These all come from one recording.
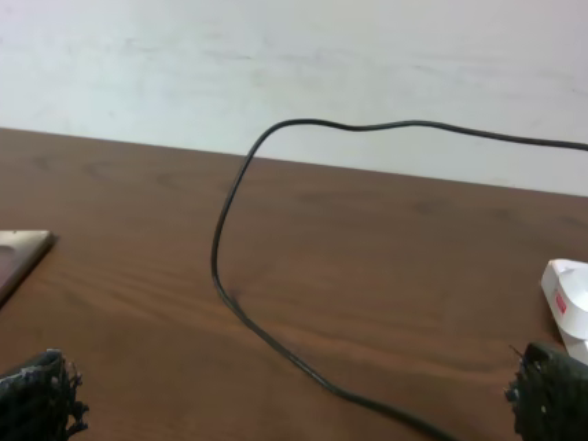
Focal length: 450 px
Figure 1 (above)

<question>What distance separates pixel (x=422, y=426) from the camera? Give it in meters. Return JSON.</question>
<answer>{"result_m": 0.269}</answer>
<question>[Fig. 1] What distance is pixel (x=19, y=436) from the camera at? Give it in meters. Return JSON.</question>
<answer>{"result_m": 0.073}</answer>
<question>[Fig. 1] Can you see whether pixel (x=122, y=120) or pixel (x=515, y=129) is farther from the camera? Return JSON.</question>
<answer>{"result": "pixel (x=122, y=120)"}</answer>
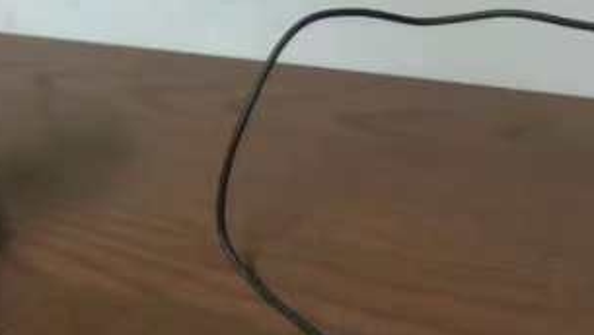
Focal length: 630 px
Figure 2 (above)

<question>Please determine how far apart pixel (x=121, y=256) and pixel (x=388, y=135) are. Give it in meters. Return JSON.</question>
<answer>{"result_m": 0.226}</answer>
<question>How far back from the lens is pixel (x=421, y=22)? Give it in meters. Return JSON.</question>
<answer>{"result_m": 0.562}</answer>
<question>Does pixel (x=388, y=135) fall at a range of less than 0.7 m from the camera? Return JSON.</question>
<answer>{"result": true}</answer>
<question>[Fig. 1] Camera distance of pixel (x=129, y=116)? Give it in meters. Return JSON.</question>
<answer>{"result_m": 0.649}</answer>
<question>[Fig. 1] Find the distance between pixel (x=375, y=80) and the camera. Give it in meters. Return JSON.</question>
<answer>{"result_m": 0.536}</answer>
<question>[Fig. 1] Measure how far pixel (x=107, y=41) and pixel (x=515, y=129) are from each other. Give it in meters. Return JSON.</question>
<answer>{"result_m": 0.537}</answer>
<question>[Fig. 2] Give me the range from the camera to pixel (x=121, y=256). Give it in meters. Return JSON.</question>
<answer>{"result_m": 0.382}</answer>
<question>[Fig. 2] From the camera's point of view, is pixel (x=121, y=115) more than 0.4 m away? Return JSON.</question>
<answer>{"result": true}</answer>
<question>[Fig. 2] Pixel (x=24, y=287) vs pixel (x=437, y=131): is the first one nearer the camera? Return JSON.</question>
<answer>{"result": true}</answer>
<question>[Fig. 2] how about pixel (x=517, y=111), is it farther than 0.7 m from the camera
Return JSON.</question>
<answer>{"result": false}</answer>
